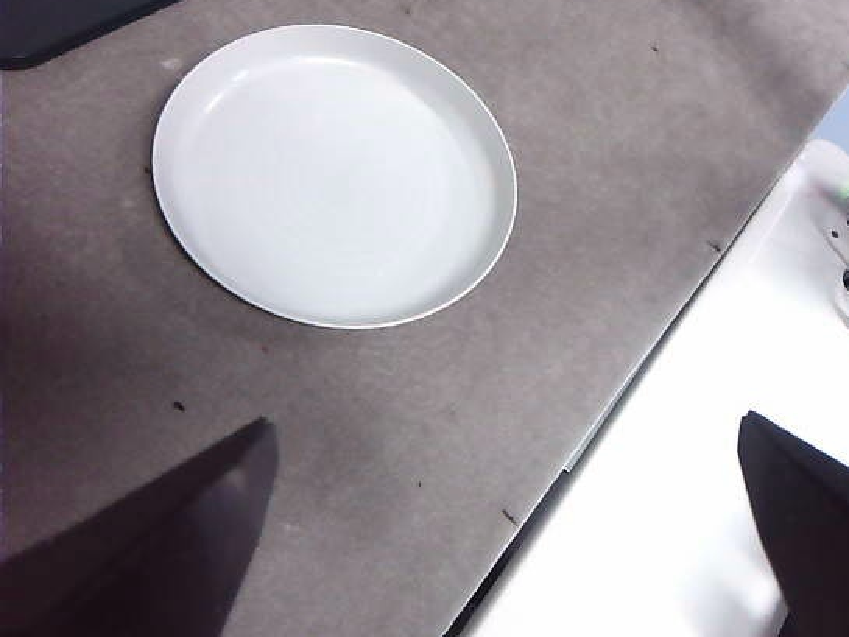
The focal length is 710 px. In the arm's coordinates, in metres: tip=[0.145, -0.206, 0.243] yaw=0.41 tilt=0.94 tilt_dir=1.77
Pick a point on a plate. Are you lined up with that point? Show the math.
Plate: at (334, 176)
Going straight down, the gripper lands at: (371, 593)
Offset right in the picture ≈ -0.042 m
Offset up in the picture ≈ 0.205 m
Picture right, in the arm's axes = (cos(yaw), sin(yaw)) = (cos(0.41), sin(0.41)) = (0.917, 0.399)
Picture up, in the arm's axes = (-sin(yaw), cos(yaw)) = (-0.399, 0.917)
Move = offset right * picture right + offset up * picture up = -0.042 * (0.917, 0.399) + 0.205 * (-0.399, 0.917) = (-0.120, 0.171) m
New position = tip + move = (0.145, -0.206) + (-0.120, 0.171) = (0.025, -0.035) m
Distance to move = sqrt((-0.120)^2 + 0.171^2) = 0.209 m
Lined up (within 0.02 m)? 0.209 >= 0.02, so no
